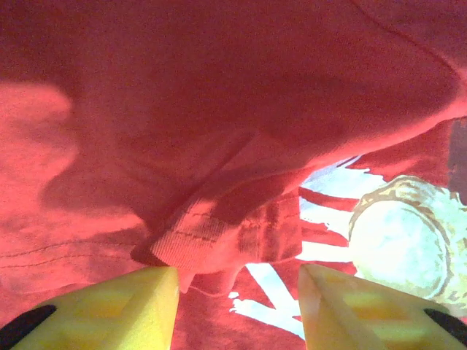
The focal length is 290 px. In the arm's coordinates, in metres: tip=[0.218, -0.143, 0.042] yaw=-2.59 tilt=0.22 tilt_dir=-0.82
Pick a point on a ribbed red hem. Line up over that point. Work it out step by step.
Ribbed red hem: pixel (193, 236)
Spot straight below the gripper: (238, 260)
Gap right in the picture ≈ -0.014 m
Gap up in the picture ≈ 0.015 m
Picture right, in the arm's axes = (cos(yaw), sin(yaw)) = (cos(-2.59), sin(-2.59)) = (-0.852, -0.524)
Picture up, in the arm's axes = (-sin(yaw), cos(yaw)) = (0.524, -0.852)
Move = gap right * picture right + gap up * picture up = -0.014 * (-0.852, -0.524) + 0.015 * (0.524, -0.852) = (0.020, -0.005) m
Goal = tip + move = (0.218, -0.143) + (0.020, -0.005) = (0.238, -0.148) m
Distance to move = sqrt(0.020^2 + (-0.005)^2) = 0.021 m
Lined up to begin with (within 0.02 m)? 0.021 >= 0.02, so no
